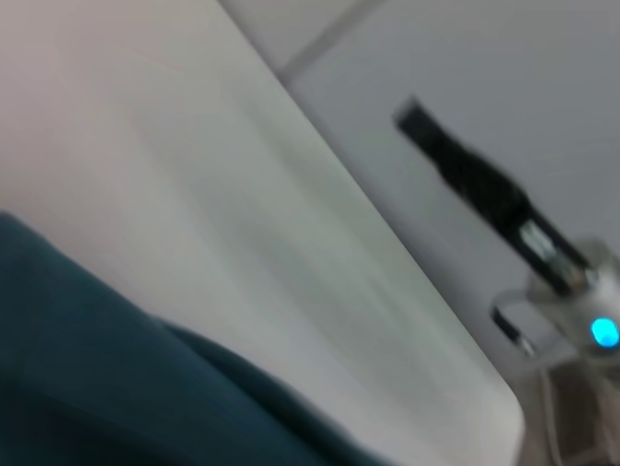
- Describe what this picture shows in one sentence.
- A blurry, tilted view shows a pale flat surface with dark fabric in the lower left corner and a device with a long black part and a glowing light on the right.
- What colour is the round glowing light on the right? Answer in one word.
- Blue
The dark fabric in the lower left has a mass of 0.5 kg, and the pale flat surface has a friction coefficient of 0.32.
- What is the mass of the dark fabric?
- The dark fabric has a mass of 0.5 kg.
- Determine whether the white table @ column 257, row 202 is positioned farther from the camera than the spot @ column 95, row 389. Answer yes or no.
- Yes
